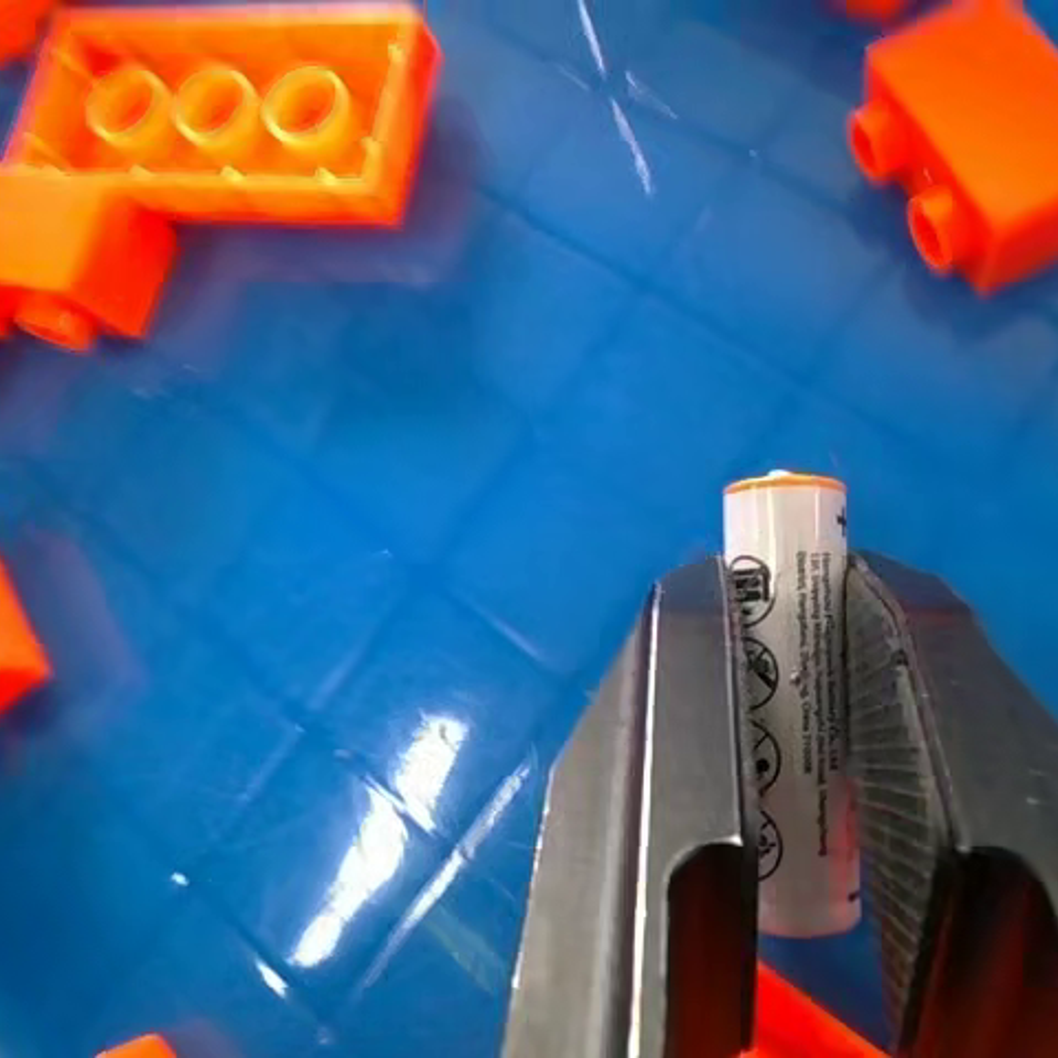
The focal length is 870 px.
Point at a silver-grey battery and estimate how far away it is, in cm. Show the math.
Pixel: (790, 660)
Edges: (782, 470), (800, 935)
Size in pixels = √((800 − 782)² + (935 − 470)²) = 465 px
Actual size ≈ 5.0 cm
Distance from the camera = focal length × actual size ÷ size in pixels = 870 × 5.0 ÷ 465 = 9.4 cm
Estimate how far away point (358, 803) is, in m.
0.120
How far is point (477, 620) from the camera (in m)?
0.125
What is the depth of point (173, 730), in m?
0.128
